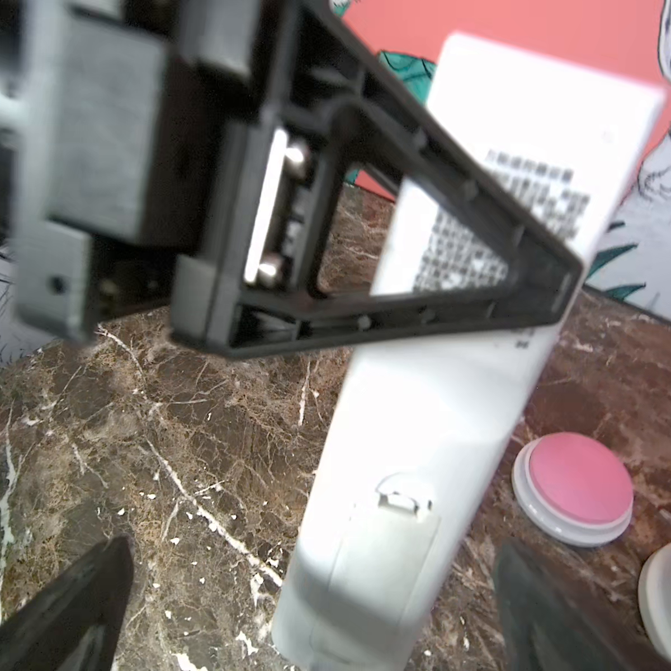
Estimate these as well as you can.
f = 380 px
Of the two upright gridlines in a rule-of-thirds overlay, which one, left or right, is closer to the pink dome button at column 572, row 487? -> Right
If the camera image were accidentally flipped horizontally twice, which side of the gripper would the pink dome button at column 572, row 487 be on, right or left? -> Right
